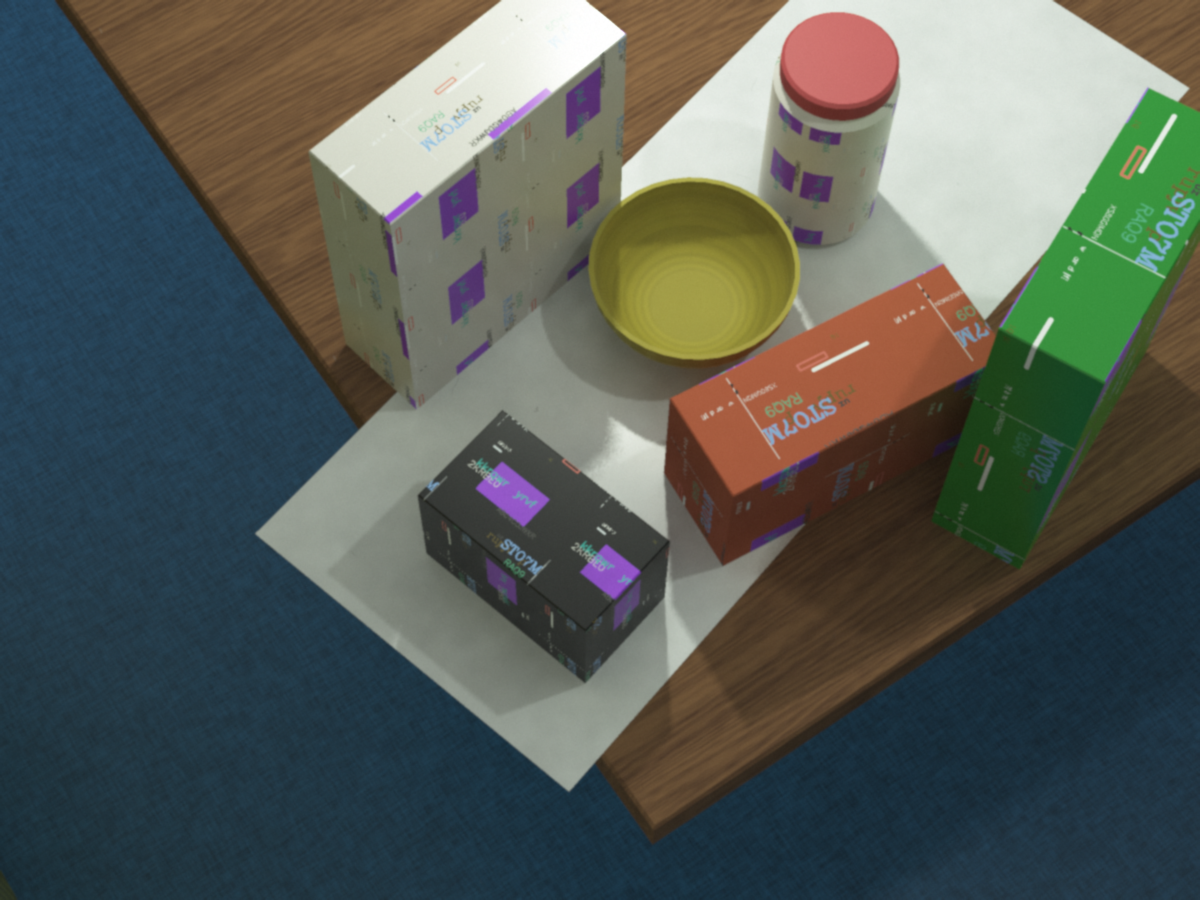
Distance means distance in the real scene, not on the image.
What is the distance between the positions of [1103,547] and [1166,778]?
0.246 m

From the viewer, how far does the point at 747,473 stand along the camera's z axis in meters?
1.153

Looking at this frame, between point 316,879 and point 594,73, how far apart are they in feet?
3.749

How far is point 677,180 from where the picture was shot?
4.219 ft

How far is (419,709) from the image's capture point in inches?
84.95

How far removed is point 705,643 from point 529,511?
131 mm

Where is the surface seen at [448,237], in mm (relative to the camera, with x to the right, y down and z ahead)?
(-79, -111, 1150)

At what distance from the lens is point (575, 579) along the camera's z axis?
114.1 centimetres

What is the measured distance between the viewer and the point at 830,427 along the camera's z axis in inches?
45.87

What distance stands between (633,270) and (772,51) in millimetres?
189

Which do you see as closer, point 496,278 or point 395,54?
point 496,278

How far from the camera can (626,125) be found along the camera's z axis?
1361mm

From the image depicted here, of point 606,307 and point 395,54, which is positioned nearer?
point 606,307

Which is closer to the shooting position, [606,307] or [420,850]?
[606,307]

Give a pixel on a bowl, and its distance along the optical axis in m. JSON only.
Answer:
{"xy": [694, 272], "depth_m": 1.310}

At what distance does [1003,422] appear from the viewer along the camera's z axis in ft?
3.647

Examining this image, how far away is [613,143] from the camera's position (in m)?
1.224

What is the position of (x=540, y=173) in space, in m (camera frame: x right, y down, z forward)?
(-0.032, -0.148, 1.180)
